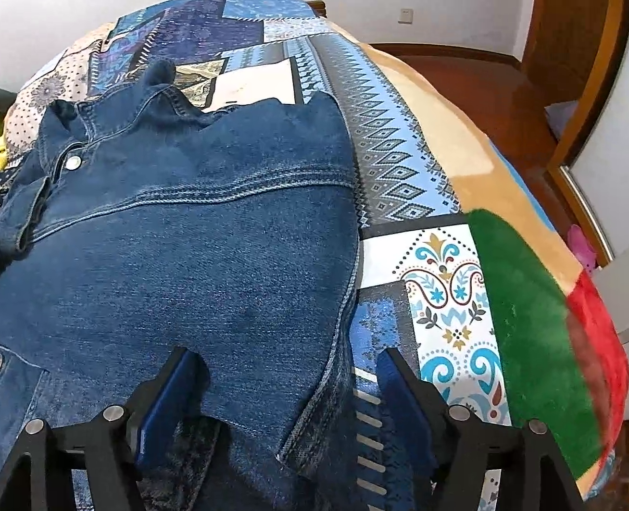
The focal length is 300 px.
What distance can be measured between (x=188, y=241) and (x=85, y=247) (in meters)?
0.077

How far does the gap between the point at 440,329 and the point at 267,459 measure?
9.3cm

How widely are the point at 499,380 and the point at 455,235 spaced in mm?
78

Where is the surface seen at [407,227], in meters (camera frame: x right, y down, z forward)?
(0.050, -0.016, 0.155)

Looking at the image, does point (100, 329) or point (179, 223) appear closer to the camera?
point (100, 329)

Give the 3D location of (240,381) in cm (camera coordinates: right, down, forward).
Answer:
(-2.7, 4.7, 10.2)

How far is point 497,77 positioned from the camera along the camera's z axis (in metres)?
1.287

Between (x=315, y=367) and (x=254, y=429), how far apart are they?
3.2 cm

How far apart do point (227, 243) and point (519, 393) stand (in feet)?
0.521

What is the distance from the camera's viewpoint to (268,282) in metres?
0.122

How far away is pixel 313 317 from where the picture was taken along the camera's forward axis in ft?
0.383

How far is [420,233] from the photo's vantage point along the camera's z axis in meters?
0.152

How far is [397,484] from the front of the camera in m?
0.089

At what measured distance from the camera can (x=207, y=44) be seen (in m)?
0.397

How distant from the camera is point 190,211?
146 mm

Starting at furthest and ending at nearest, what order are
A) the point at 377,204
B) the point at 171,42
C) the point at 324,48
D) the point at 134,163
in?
1. the point at 171,42
2. the point at 324,48
3. the point at 134,163
4. the point at 377,204

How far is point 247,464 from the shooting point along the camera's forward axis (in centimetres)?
8.6

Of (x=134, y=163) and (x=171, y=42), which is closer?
(x=134, y=163)

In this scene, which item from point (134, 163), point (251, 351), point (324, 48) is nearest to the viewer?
point (251, 351)

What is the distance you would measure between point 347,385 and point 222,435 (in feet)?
0.178

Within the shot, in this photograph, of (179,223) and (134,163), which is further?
(134,163)

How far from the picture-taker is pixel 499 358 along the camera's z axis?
0.116 m

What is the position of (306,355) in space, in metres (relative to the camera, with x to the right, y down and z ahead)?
(-0.003, 0.038, 0.108)
